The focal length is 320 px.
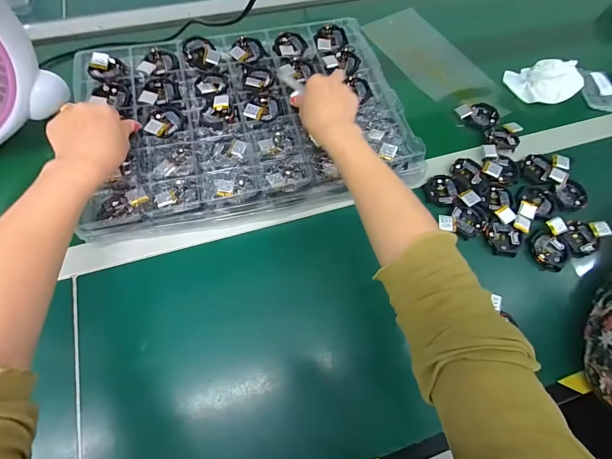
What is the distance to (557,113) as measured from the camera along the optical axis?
1.734 ft

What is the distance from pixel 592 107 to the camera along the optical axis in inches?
21.24

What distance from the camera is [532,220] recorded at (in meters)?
0.438

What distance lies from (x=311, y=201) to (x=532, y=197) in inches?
12.70

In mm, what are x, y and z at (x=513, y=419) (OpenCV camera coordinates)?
(129, 119, 200)

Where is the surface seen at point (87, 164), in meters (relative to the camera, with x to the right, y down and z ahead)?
(-0.209, -0.062, 0.306)

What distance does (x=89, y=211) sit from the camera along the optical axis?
39.0 cm

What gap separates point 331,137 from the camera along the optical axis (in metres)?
0.358

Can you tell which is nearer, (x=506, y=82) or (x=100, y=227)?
(x=100, y=227)

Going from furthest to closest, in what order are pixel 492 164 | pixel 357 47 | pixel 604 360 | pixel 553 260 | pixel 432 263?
1. pixel 357 47
2. pixel 492 164
3. pixel 553 260
4. pixel 604 360
5. pixel 432 263

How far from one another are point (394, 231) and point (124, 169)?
13.93 inches

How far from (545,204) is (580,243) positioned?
0.217 feet

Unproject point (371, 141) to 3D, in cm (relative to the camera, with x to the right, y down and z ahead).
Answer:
(9.1, -12.2, 44.7)

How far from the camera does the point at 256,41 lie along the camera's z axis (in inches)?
20.19

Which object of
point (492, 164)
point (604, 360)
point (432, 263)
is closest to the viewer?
point (432, 263)

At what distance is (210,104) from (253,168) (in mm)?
123

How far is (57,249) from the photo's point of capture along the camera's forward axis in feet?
0.880

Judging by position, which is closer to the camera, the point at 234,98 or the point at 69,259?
the point at 69,259

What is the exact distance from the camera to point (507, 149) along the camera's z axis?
1.609 ft

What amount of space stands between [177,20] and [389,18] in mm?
409

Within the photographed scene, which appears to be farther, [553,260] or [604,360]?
[553,260]

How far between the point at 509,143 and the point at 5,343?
61.9 cm

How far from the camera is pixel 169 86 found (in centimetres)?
46.7
